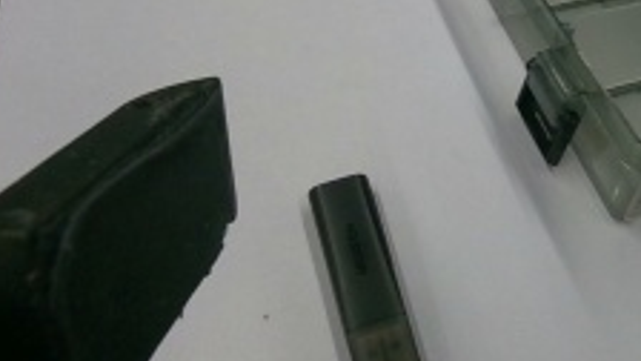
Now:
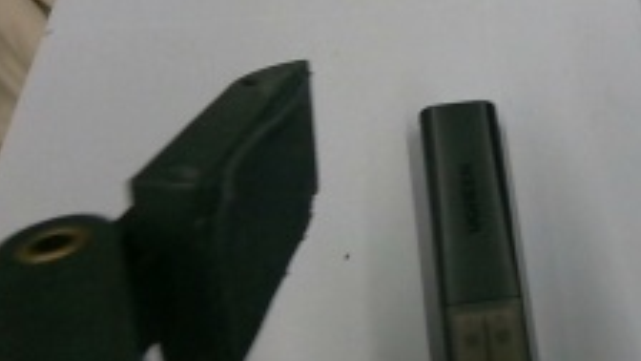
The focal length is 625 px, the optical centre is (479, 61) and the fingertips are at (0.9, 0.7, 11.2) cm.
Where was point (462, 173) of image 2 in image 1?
[348, 231]
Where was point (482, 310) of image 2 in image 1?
[377, 330]
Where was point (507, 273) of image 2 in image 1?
[393, 298]
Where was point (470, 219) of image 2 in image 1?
[358, 264]
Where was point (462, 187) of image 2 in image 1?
[349, 242]
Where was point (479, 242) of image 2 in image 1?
[368, 280]
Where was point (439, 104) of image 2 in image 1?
[323, 183]
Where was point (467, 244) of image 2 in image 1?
[359, 283]
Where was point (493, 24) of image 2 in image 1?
[358, 114]
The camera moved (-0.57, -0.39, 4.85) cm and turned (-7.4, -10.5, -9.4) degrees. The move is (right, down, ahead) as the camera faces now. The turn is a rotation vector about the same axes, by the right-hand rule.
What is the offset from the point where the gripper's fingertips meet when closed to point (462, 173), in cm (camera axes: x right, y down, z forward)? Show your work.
Same point in image 1: (348, 231)
Lens distortion: small
Corrected for the turn = (348, 231) rotated by (7.4, 10.5, 9.4) degrees = (448, 131)
Disparity in y = 131 - 173 = -42 px
Pixels from centre = 131 - 61 = 70 px
Depth = (focal length × move down - pixels from centre × move ahead) / disparity = (625 × (-0.39) - 70 × 4.85) / (-42) = (-243.75 - 339.5) / (-42) = -583.25 / (-42) = 13.9 cm
Right of the camera = (x - centre x) × depth / focal length = (462 - 479) × 13.9 / 625 = -0.4 cm
Down from the camera = (y - centre y) × depth / focal length = (173 - 61) × 13.9 / 625 = 2.5 cm
From the fingertips = (right, down, depth) - fingertips = (-0.4, 2.5, 13.9) - (0.9, 0.7, 11.2) = (-1.3, 1.8, 2.7) cm
Is that point where the fingertips would close? no
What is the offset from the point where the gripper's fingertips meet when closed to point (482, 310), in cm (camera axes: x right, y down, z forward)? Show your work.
Same point in image 1: (377, 330)
Lens distortion: small
Corrected for the turn = (377, 330) rotated by (7.4, 10.5, 9.4) degrees = (460, 226)
Disparity in y = 226 - 310 = -84 px
Pixels from centre = 226 - 61 = 165 px
Depth = (focal length × move down - pixels from centre × move ahead) / disparity = (625 × (-0.39) - 165 × 4.85) / (-84) = (-243.75 - 800.25) / (-84) = -1044 / (-84) = 12.4 cm
Right of the camera = (x - centre x) × depth / focal length = (482 - 479) × 12.4 / 625 = 0.1 cm
Down from the camera = (y - centre y) × depth / focal length = (310 - 61) × 12.4 / 625 = 4.9 cm
From the fingertips = (right, down, depth) - fingertips = (0.1, 4.9, 12.4) - (0.9, 0.7, 11.2) = (-0.8, 4.2, 1.2) cm
Is that point where the fingertips would close? no
